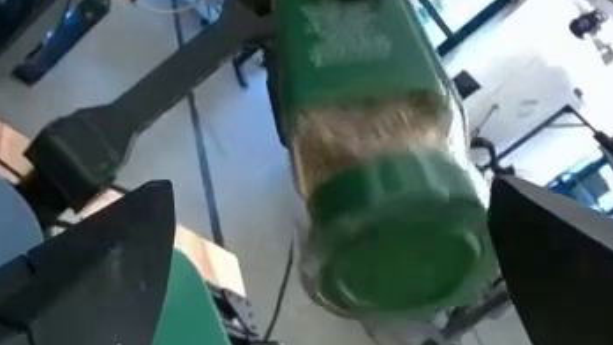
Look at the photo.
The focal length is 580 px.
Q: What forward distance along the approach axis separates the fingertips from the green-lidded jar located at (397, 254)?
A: 0.007 metres
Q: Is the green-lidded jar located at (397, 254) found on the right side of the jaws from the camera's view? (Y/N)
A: Y
